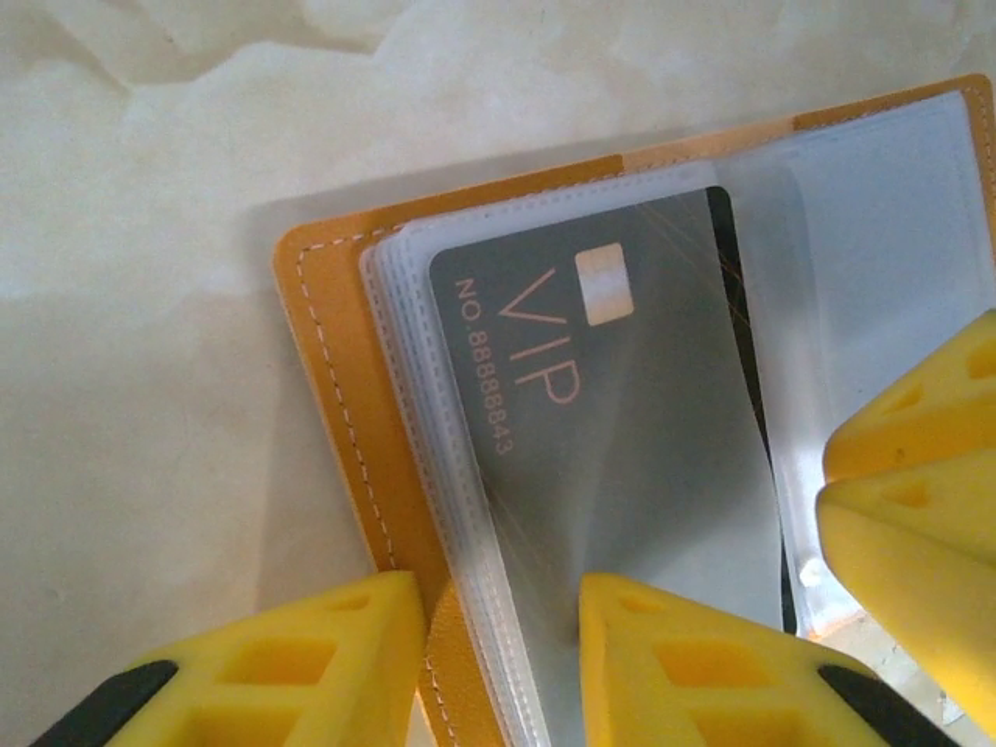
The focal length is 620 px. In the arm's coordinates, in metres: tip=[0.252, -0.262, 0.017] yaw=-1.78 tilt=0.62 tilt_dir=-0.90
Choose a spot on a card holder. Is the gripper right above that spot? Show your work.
Card holder: pixel (335, 403)
Where the gripper would land: (493, 602)
Gap right in the image ~ -0.023 m
Gap up in the image ~ 0.031 m
Image right, in the arm's axes = (cos(yaw), sin(yaw)) = (cos(-1.78), sin(-1.78)) = (-0.208, -0.978)
Image up, in the arm's axes = (-sin(yaw), cos(yaw)) = (0.978, -0.208)
Move = gap right * image right + gap up * image up = -0.023 * (-0.208, -0.978) + 0.031 * (0.978, -0.208) = (0.035, 0.016) m
Target = tip + move = (0.252, -0.262) + (0.035, 0.016) = (0.287, -0.246) m
Distance to move = sqrt(0.035**2 + 0.016**2) = 0.038 m
Lined up (within 0.02 m)? 0.038 >= 0.02, so no
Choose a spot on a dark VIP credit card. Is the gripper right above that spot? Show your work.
Dark VIP credit card: pixel (623, 403)
Where the gripper would land: (493, 602)
Gap right in the image ~ 0.019 m
Gap up in the image ~ 0.031 m
Image right, in the arm's axes = (cos(yaw), sin(yaw)) = (cos(-1.78), sin(-1.78)) = (-0.208, -0.978)
Image up, in the arm's axes = (-sin(yaw), cos(yaw)) = (0.978, -0.208)
Move = gap right * image right + gap up * image up = 0.019 * (-0.208, -0.978) + 0.031 * (0.978, -0.208) = (0.026, -0.025) m
Target = tip + move = (0.252, -0.262) + (0.026, -0.025) = (0.278, -0.287) m
Distance to move = sqrt(0.026**2 + (-0.025)**2) = 0.036 m
Lined up (within 0.02 m)? 0.036 >= 0.02, so no
